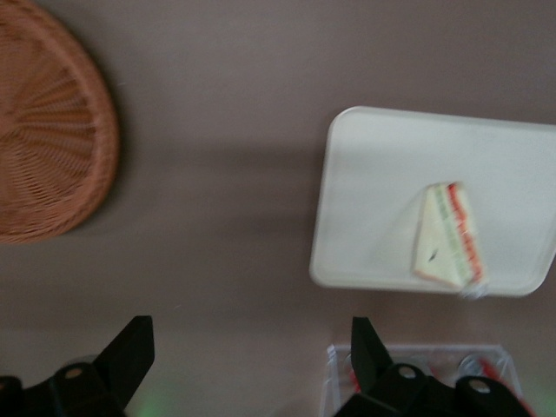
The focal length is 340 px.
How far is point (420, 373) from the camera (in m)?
0.104
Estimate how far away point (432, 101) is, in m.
0.436
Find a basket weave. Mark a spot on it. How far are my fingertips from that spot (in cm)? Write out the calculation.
Where the fingertips would meet: at (255, 321), depth ≈ 16.3 cm
Basket weave: at (58, 129), depth ≈ 41.9 cm
Forward = object depth - fingertip depth = 41.9 - 16.3 = 25.6 cm
Right of the fingertips ≈ -26.6 cm
Down from the fingertips ≈ -15.7 cm
Distance = sqrt(forward^2 + right^2 + down^2) = sqrt(25.6^2 + (-26.6)^2 + (-15.7)^2) = 40.1 cm
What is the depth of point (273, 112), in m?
0.434
